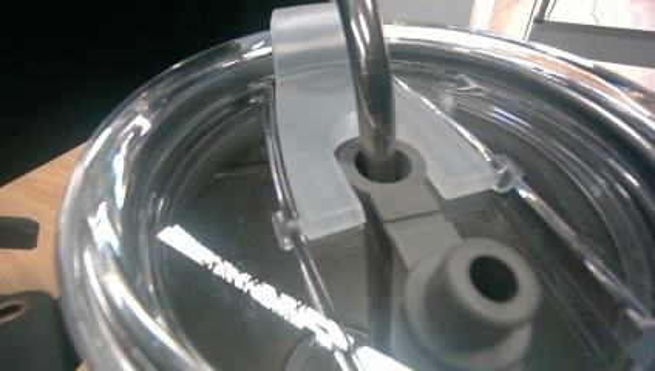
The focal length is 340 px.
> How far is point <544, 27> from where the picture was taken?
approx. 55.3 in
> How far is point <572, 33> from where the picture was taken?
approx. 54.2 in
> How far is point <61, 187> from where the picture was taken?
approx. 16.2 in
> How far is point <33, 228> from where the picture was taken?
approx. 10.5 in
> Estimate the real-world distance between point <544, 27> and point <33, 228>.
approx. 69.4 in
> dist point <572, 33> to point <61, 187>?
approx. 69.7 in
